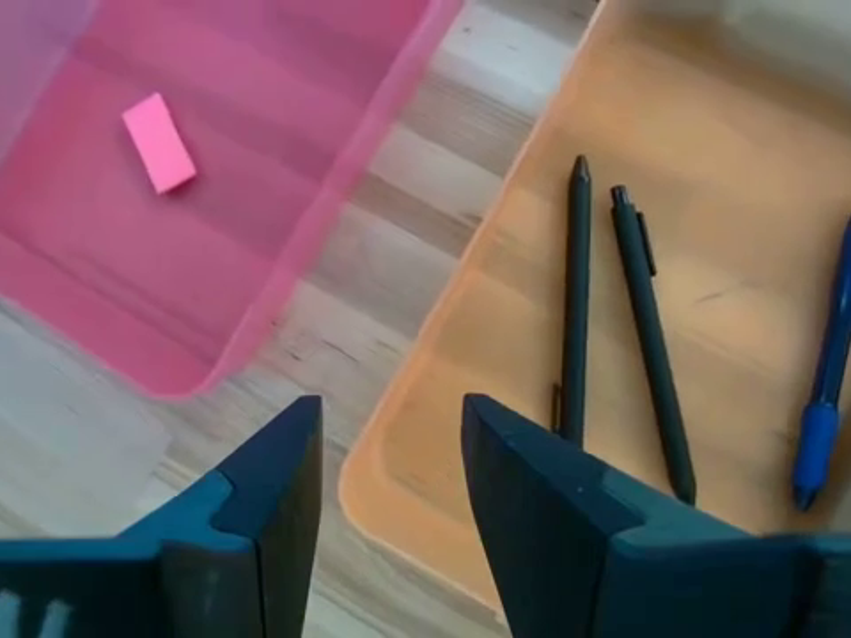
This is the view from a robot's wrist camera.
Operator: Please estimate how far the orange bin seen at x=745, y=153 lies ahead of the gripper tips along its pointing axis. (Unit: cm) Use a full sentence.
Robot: Ignoring sideways offset, the orange bin seen at x=745, y=153 is ahead of the fingertips along the gripper's axis by 17.7 cm.
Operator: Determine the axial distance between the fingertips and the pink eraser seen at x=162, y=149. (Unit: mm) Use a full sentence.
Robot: Ignoring sideways offset, the pink eraser seen at x=162, y=149 is ahead of the fingertips along the gripper's axis by 199 mm.
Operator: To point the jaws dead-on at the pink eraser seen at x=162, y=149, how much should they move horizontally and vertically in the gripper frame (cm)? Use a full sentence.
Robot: To center the pink eraser seen at x=162, y=149 on the tool axis, the gripper moves 10.0 cm to the left and 3.5 cm up.
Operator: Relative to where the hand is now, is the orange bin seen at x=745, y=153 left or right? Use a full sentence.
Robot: The lateral correction needed for the orange bin seen at x=745, y=153 is to the right.
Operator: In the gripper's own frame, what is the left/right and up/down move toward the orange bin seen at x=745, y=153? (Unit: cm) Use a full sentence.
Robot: To center the orange bin seen at x=745, y=153 on the tool axis, the gripper moves 17.4 cm to the right and 3.6 cm up.
